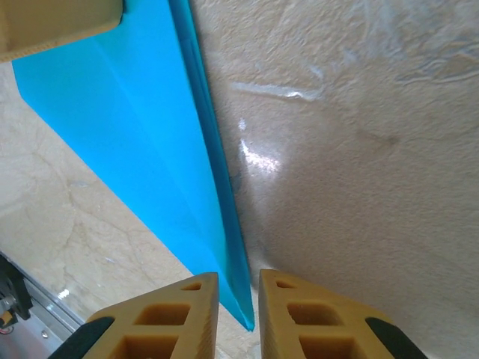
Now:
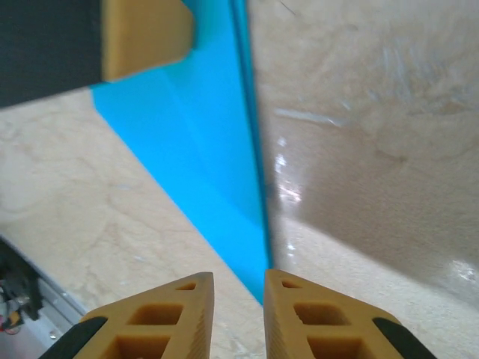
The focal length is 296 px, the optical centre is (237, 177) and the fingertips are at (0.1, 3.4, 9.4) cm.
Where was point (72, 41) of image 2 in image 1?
out of view
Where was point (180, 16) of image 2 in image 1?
out of view
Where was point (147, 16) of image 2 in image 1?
out of view
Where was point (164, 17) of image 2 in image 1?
out of view
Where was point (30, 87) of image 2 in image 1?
out of view
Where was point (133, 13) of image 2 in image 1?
out of view
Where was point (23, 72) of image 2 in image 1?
out of view
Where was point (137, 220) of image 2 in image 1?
[101, 219]
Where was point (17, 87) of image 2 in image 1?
out of view
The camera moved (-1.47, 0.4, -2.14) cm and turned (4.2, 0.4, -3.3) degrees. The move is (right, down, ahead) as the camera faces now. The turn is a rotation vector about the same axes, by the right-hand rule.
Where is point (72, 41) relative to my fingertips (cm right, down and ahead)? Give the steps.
In image 1: out of view, so can't triangulate
Depth by eye ≈ 7.9 cm
Right of the camera = (x − centre x) × depth / focal length = (72 − 237) × 7.9 / 296 = -4.4 cm
Down from the camera = (y − centre y) × depth / focal length = (41 − 177) × 7.9 / 296 = -3.6 cm
Offset = (right, down, depth) − fingertips = (-4.4, -3.6, 7.9) − (0.1, 3.4, 9.4) = (-4.5, -7.0, -1.5) cm
Between the fingers? no
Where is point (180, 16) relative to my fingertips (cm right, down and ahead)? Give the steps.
In image 1: out of view, so can't triangulate
Depth by eye ≈ 10.1 cm
Right of the camera = (x − centre x) × depth / focal length = (180 − 237) × 10.1 / 296 = -1.9 cm
Down from the camera = (y − centre y) × depth / focal length = (16 − 177) × 10.1 / 296 = -5.5 cm
Offset = (right, down, depth) − fingertips = (-1.9, -5.5, 10.1) − (0.1, 3.4, 9.4) = (-2.0, -8.9, 0.7) cm
Between the fingers? no
